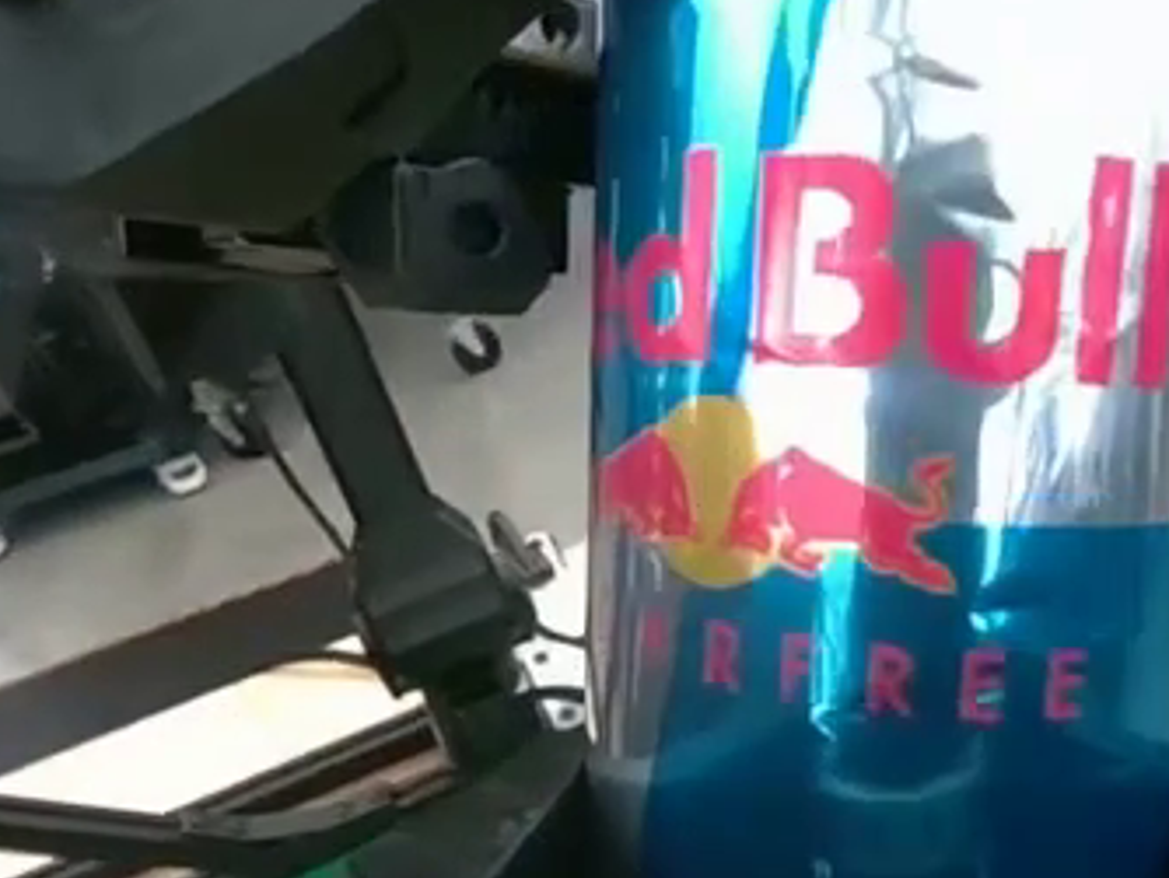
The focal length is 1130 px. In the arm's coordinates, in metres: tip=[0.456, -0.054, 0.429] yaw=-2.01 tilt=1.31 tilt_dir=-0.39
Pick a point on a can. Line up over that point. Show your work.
Can: at (943, 138)
Going straight down, the gripper lands at: (866, 774)
Offset right in the picture ≈ 0.013 m
Offset up in the picture ≈ -0.002 m
Picture right, in the arm's axes = (cos(yaw), sin(yaw)) = (cos(-2.01), sin(-2.01)) = (-0.425, -0.905)
Picture up, in the arm's axes = (-sin(yaw), cos(yaw)) = (0.905, -0.425)
Move = offset right × picture right + offset up × picture up = 0.013 × (-0.425, -0.905) + (-0.002) × (0.905, -0.425) = (-0.007, -0.011) m
Target = tip + move = (0.456, -0.054) + (-0.007, -0.011) = (0.449, -0.065) m
Length of the move = √((-0.007)² + (-0.011)²) = 0.013 m
Lined up before the move (within 0.02 m)? 0.013 < 0.02, so yes
